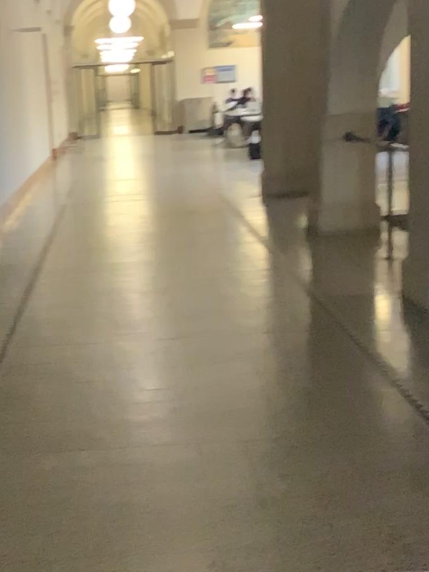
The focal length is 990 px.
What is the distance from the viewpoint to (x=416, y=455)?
4090 mm

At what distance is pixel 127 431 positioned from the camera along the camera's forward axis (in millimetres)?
4429

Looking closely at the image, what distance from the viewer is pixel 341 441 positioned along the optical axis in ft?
14.0

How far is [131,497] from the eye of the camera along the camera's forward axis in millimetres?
3757

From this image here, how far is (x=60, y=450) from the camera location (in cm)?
423

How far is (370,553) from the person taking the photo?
328cm

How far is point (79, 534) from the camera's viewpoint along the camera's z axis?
3.46 meters
